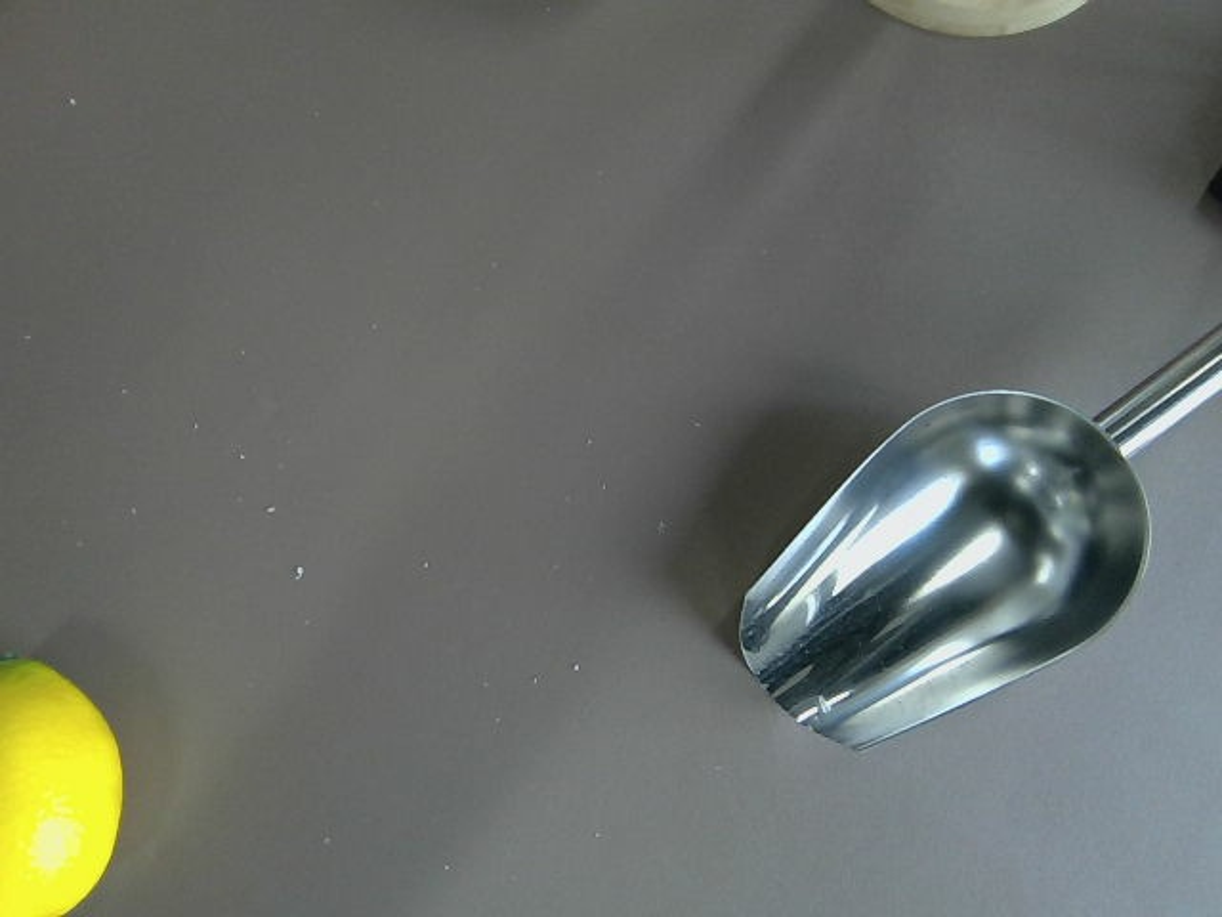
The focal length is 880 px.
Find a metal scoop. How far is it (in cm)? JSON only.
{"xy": [986, 539], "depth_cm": 32.9}
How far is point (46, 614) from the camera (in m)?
0.339
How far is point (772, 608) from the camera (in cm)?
32.9
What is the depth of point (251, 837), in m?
0.328
